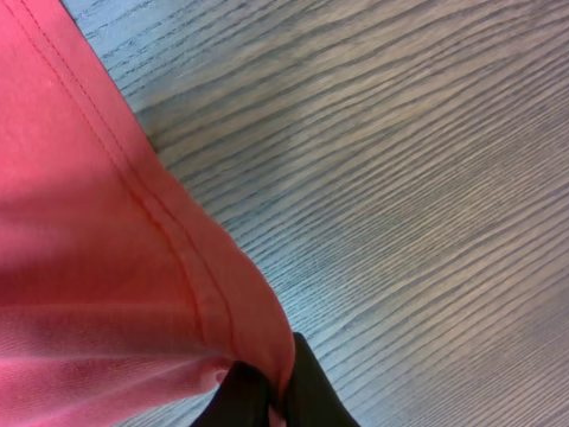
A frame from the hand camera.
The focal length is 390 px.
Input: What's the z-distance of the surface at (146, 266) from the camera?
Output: 18.4 cm
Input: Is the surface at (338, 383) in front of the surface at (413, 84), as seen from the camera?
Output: No
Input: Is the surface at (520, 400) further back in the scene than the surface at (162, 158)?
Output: Yes
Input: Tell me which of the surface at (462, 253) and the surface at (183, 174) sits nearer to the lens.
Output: The surface at (183, 174)
